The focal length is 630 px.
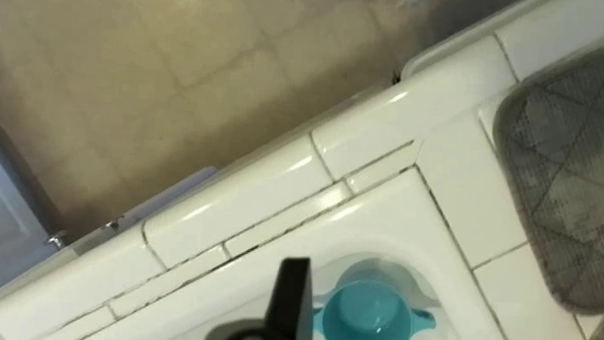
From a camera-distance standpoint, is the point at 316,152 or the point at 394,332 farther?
the point at 394,332

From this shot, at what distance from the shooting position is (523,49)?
17.91 inches

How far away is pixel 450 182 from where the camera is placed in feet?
1.57

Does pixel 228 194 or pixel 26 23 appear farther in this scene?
pixel 26 23

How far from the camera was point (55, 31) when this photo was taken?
1.53 m

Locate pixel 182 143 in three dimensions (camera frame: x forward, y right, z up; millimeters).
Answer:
(1543, -282, 61)

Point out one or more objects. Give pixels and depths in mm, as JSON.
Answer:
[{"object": "teal cup", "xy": [367, 325], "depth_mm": 650}]

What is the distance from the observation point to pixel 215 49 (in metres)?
1.49

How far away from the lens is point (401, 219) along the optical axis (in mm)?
490

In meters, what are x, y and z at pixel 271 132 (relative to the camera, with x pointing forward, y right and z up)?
(1.507, -0.069, 0.087)

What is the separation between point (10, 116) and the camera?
5.213 feet

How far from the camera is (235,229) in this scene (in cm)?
50.6

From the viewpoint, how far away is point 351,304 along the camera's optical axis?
64.7cm

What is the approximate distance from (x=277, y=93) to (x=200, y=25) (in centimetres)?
23.0

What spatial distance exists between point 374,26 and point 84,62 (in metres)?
0.68

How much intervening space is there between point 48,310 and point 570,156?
441mm

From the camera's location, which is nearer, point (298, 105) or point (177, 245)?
point (177, 245)

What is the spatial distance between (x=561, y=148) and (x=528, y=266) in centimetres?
9.9
